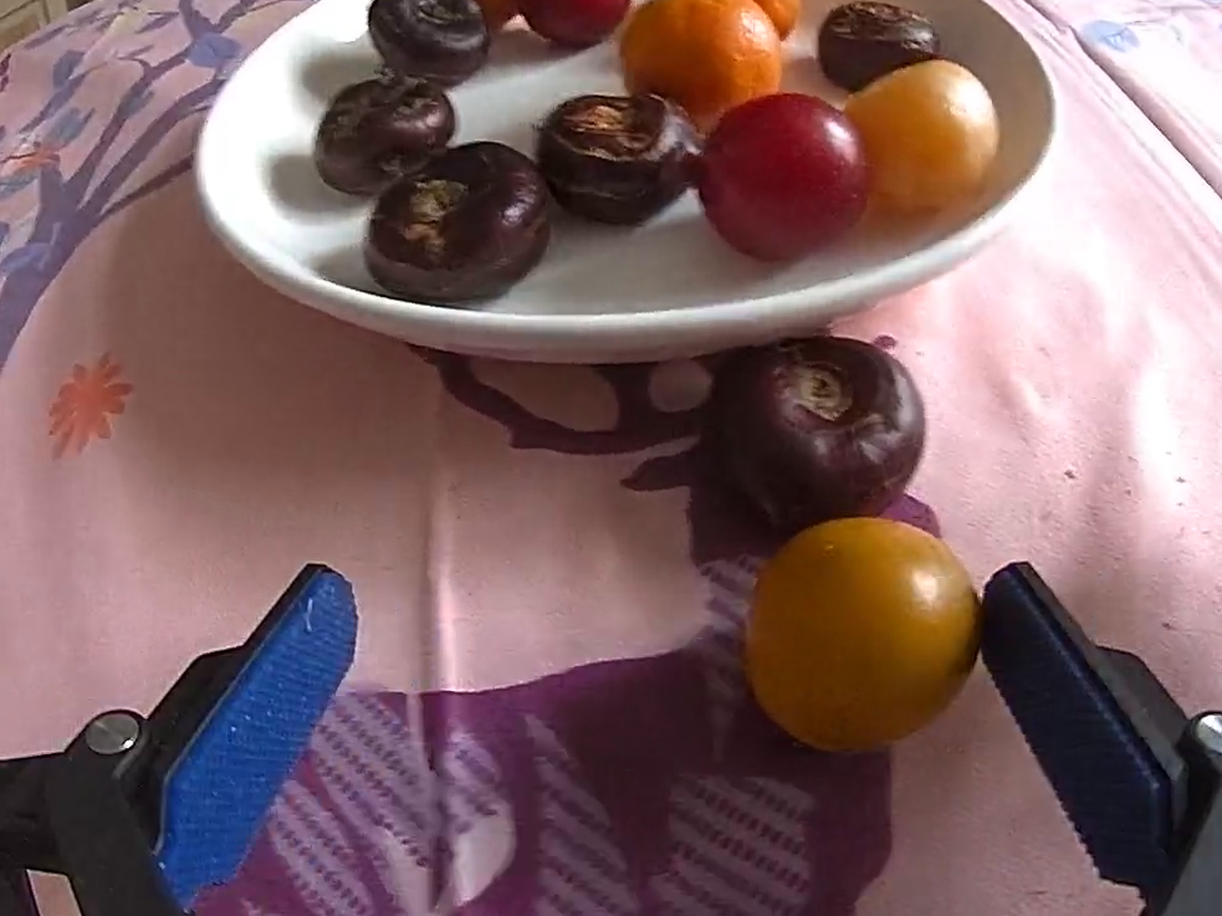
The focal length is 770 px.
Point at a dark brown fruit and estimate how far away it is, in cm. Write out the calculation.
Position in the image: (817, 430)
Edges: (715, 456), (922, 403)
Size in pixels = sqrt((922 - 715)**2 + (456 - 403)**2) = 214 px
Actual size ~ 4.0 cm
Depth = focal length * actual size / size in pixels = 770 * 4.0 / 214 = 14.4 cm
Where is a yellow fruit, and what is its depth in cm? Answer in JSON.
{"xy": [859, 634], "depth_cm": 9.9}
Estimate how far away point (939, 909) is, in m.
0.093
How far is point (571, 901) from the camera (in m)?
0.098
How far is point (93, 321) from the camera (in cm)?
18.6
